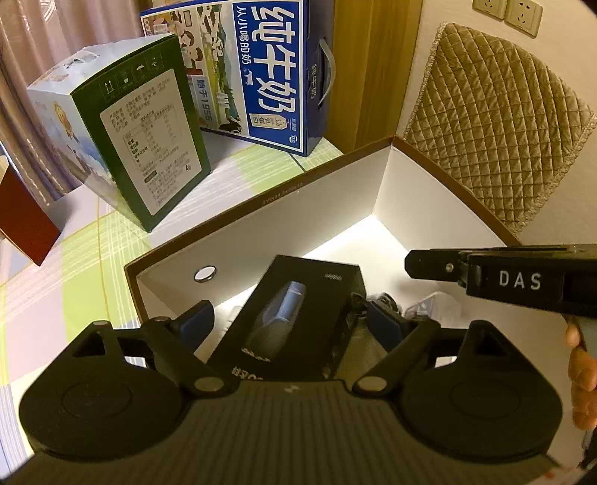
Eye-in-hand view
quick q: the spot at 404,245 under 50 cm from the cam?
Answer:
yes
